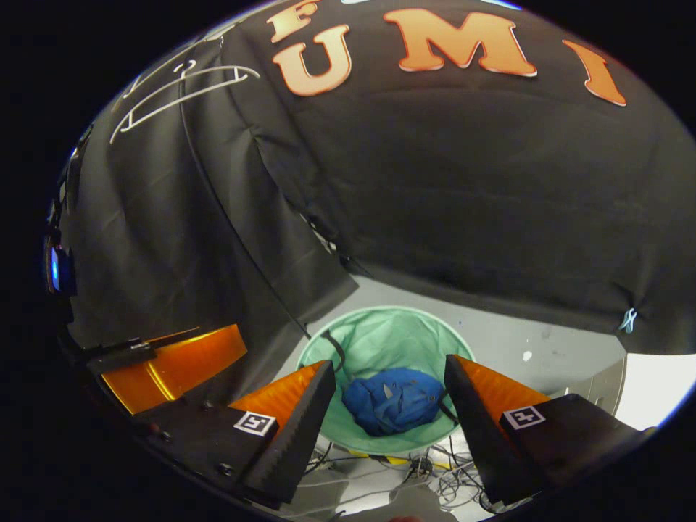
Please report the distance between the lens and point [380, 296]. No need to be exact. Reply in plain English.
41 inches, roughly.
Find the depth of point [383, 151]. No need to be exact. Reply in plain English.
That's 26 inches.
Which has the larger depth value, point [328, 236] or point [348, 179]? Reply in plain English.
It would be point [328, 236].
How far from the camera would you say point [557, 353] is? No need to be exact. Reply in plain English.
Looks like 22 inches.
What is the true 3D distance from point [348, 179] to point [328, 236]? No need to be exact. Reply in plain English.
approx 14 inches
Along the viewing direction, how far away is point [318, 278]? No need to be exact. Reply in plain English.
It's about 41 inches away.
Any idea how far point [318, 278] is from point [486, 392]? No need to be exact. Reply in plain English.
I get 39 inches.
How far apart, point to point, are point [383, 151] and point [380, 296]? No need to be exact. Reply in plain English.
Approximately 28 inches.
